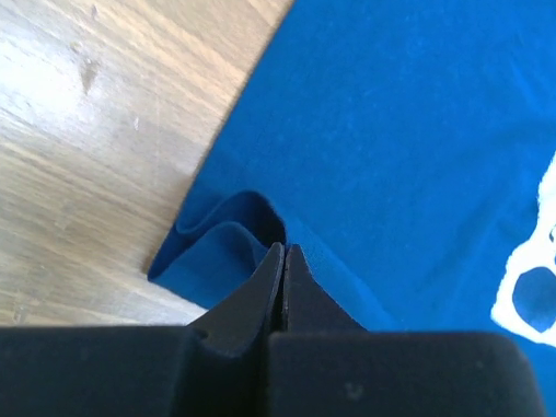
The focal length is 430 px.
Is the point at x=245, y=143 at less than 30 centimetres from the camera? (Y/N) Y
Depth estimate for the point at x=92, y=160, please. about 18.5 centimetres
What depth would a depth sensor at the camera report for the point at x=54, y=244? about 18.2 centimetres
